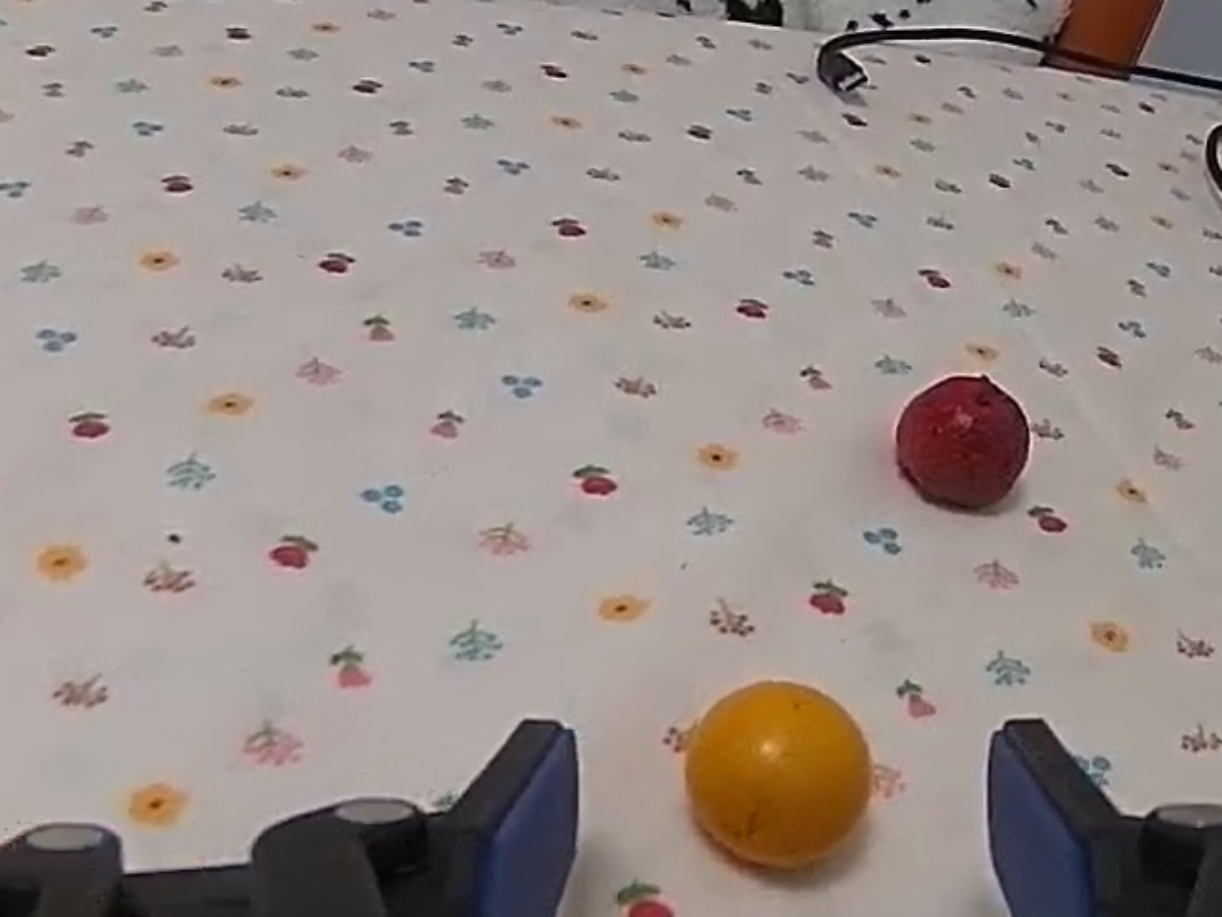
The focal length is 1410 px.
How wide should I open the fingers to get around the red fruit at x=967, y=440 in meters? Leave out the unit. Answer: 0.026
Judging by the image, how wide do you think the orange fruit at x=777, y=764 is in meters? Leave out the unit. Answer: 0.025
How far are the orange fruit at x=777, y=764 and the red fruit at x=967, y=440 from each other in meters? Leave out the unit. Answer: 0.097
